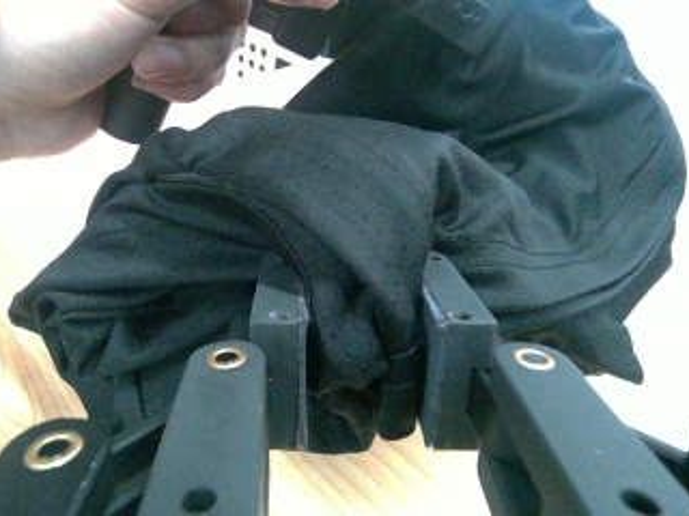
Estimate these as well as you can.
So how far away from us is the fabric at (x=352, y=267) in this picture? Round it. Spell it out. Eight centimetres.
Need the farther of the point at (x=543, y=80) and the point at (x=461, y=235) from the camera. The point at (x=543, y=80).
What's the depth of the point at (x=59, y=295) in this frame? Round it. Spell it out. Nine centimetres.
